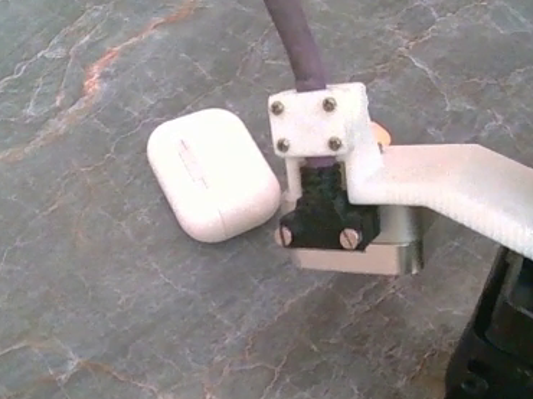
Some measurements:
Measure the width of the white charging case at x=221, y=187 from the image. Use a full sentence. The physical width of the white charging case at x=221, y=187 comes out to 1.7 in.
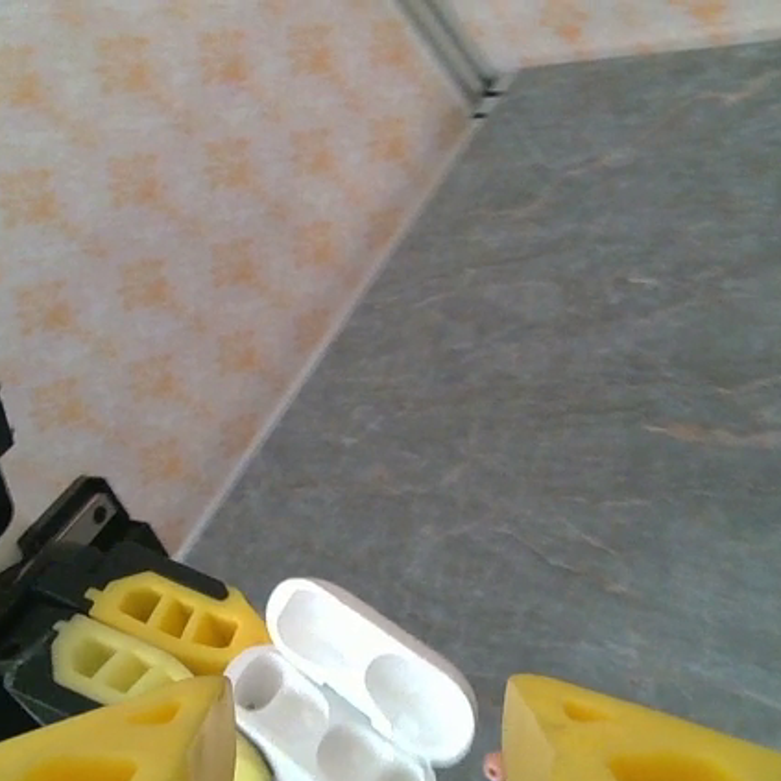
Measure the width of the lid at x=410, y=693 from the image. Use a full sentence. The physical width of the lid at x=410, y=693 comes out to 0.8 in.
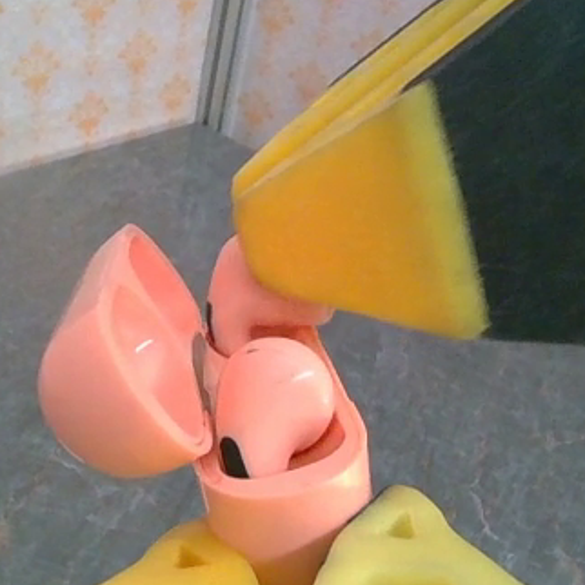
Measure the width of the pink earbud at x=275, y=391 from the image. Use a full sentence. The physical width of the pink earbud at x=275, y=391 comes out to 0.5 in.
